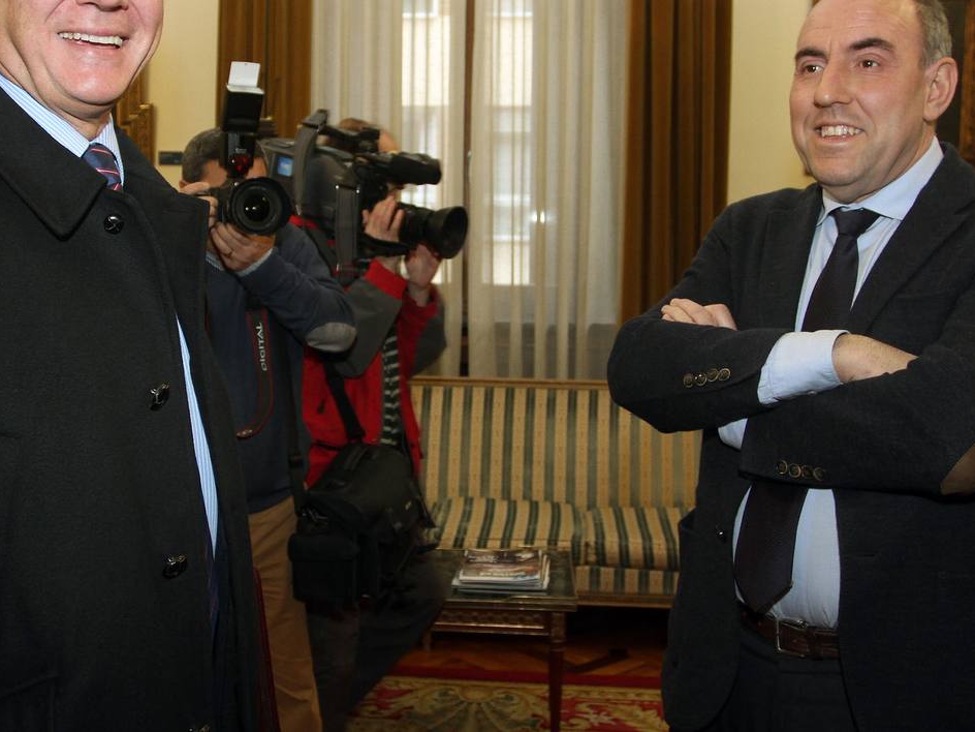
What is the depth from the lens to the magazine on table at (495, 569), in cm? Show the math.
Opposite edges: (456, 570), (550, 570)
Real span across the view ≈ 27.8 cm
Apparent span = 550 − 456 = 94 px
Focal length ≈ 1100 px
Distance = focal length × real span ÷ apparent span = 1100 × 27.8 ÷ 94 = 325.3 cm
